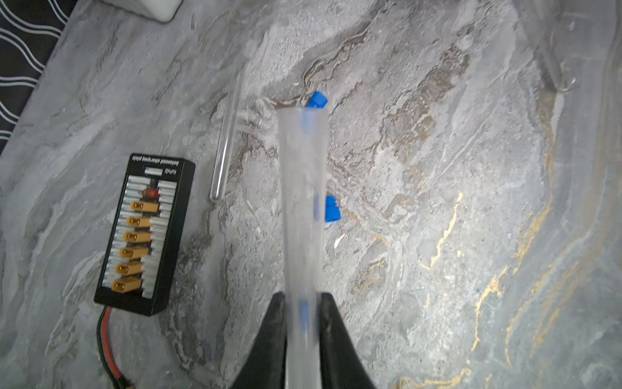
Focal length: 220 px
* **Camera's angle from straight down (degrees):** 12
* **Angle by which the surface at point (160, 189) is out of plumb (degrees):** 85
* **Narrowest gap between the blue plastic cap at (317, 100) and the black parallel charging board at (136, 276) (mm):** 132
